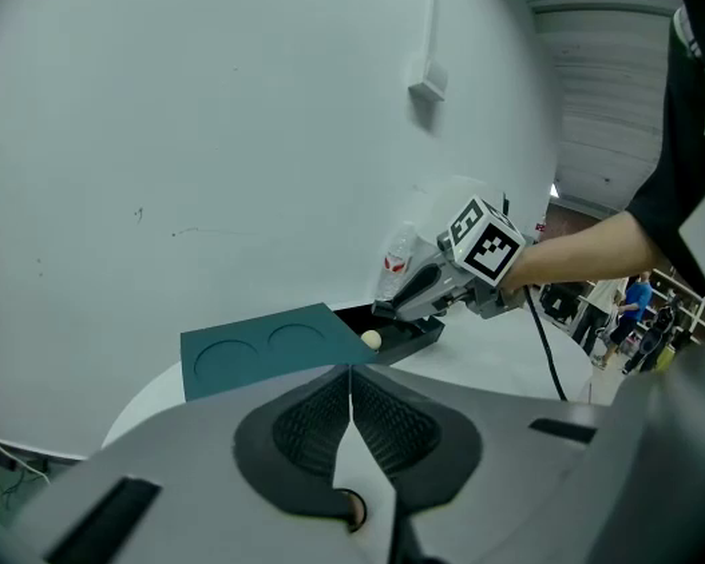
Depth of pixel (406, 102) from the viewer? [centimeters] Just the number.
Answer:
34.4
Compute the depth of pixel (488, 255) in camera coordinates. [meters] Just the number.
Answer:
0.204
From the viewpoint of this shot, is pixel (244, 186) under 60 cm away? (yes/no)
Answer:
yes
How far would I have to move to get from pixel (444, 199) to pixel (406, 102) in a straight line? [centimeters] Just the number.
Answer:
23.9
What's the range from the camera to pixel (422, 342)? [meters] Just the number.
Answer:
0.383
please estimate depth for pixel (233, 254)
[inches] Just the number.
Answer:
12.8
